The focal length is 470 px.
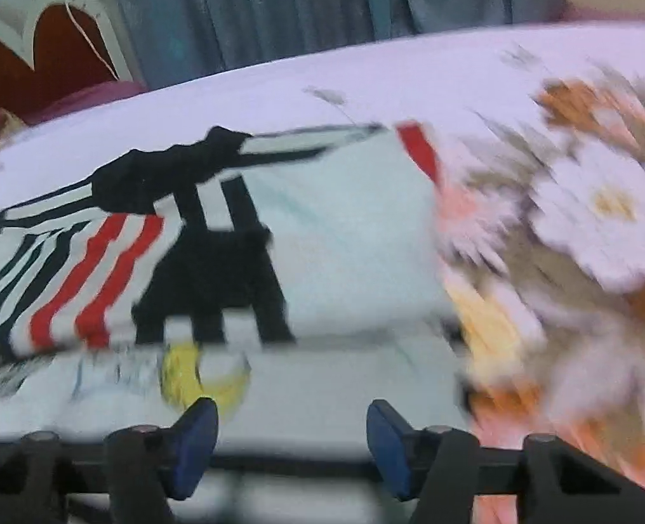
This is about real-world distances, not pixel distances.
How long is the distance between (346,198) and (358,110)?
0.477ft

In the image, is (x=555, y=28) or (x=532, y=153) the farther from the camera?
(x=555, y=28)

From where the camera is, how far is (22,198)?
0.46 metres

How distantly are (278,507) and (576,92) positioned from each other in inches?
17.09

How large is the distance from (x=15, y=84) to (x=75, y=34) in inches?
13.97

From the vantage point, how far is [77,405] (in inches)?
9.32

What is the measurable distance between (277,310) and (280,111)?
0.27 m

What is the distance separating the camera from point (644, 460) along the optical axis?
0.16 meters

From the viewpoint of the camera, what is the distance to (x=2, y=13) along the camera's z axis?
129.8 cm

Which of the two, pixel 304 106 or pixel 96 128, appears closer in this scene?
pixel 304 106

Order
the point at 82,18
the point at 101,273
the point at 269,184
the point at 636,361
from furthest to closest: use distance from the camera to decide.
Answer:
1. the point at 82,18
2. the point at 269,184
3. the point at 101,273
4. the point at 636,361

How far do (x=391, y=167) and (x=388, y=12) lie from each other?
4.051ft

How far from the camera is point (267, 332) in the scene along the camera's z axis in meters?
0.25

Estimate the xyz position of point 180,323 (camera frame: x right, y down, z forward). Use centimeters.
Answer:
(-8.1, 3.5, 26.0)

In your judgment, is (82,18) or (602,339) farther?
(82,18)

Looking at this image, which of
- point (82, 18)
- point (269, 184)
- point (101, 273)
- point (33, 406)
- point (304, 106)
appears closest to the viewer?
point (33, 406)

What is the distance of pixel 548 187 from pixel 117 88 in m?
1.60

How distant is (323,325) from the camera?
0.25 meters

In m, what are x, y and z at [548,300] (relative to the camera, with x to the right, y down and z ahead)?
(0.123, 0.019, 0.235)

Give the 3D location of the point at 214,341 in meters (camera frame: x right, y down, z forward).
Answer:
(-0.058, 0.043, 0.249)

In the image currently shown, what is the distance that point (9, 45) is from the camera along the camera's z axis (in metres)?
1.39

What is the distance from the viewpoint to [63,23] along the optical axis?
4.472 ft

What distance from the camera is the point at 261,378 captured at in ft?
0.75
